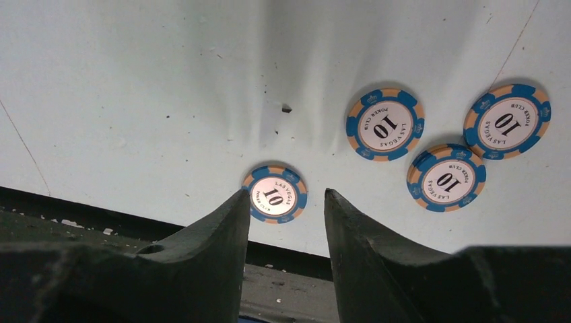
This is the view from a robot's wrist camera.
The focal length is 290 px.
Is the chip near <506, 122> left or right of the robot hand?
Answer: right
Along the approach direction, how far must the gripper still advance to reach the chip near <506, 122>? A rough figure will do.
Answer: approx. 3 centimetres
